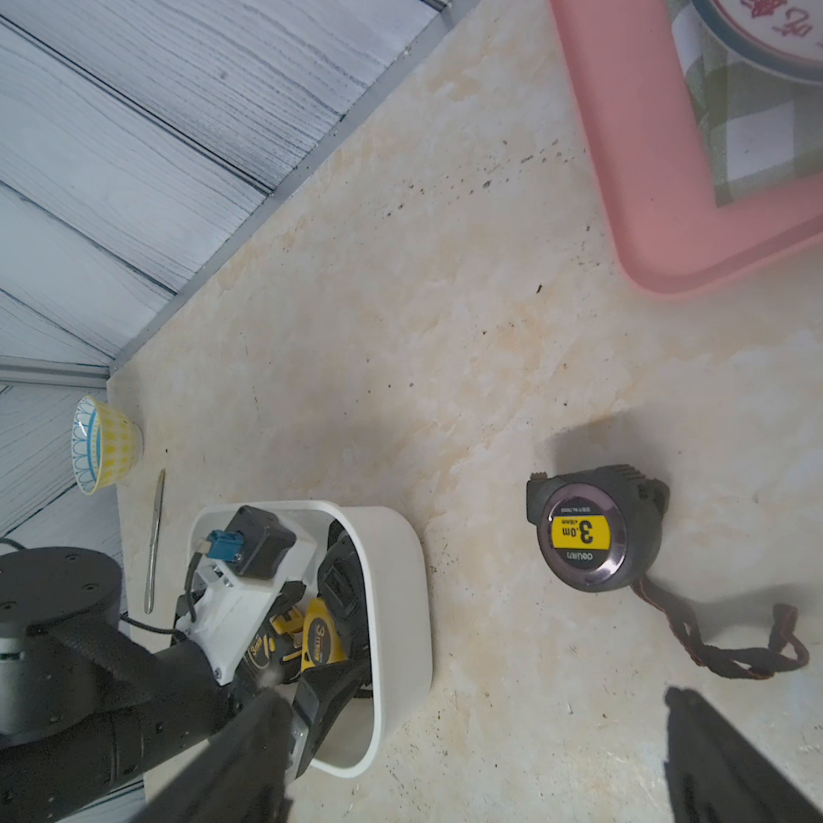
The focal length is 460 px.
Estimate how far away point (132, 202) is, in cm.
45.5
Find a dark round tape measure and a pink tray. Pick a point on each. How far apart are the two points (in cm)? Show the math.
Dark round tape measure: at (593, 512), depth ≈ 22.6 cm
Pink tray: at (689, 244), depth ≈ 23.3 cm
Difference across the image ≈ 13.5 cm
Depth difference = 23.3 - 22.6 = 0.7 cm
Straight-line distance = √(difference across the image² + depth difference²) = √(13.5² + 0.7²) = 13.5 cm
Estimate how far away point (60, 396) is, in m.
0.686
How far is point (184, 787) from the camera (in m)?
0.065
